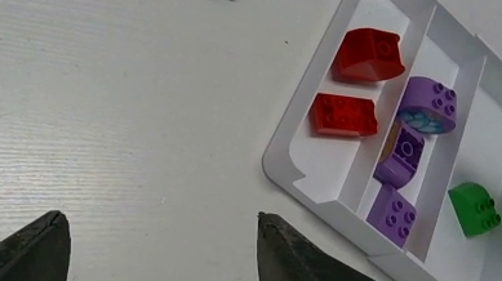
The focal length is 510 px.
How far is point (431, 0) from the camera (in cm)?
50.7
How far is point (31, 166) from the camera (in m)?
0.335
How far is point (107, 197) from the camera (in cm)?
35.2
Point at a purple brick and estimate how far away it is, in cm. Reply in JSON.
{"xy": [391, 214], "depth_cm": 42.7}
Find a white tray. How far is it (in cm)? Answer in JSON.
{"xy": [466, 277], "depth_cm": 48.3}
